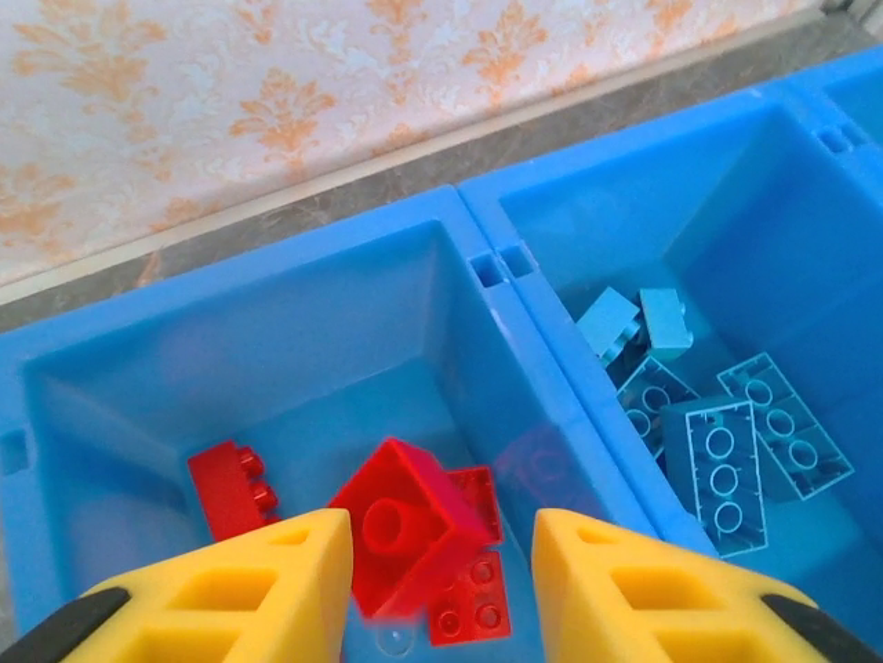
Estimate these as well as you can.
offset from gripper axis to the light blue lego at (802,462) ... right: 16.6 cm; down: 8.9 cm
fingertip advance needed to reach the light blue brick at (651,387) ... 15.2 cm
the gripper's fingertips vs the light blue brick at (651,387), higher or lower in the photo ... lower
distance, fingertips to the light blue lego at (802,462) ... 23.0 cm
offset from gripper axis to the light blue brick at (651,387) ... right: 9.9 cm; down: 6.3 cm
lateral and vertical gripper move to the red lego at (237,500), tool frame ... left: 8.0 cm; down: 8.0 cm
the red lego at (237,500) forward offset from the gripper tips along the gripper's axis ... 9.2 cm
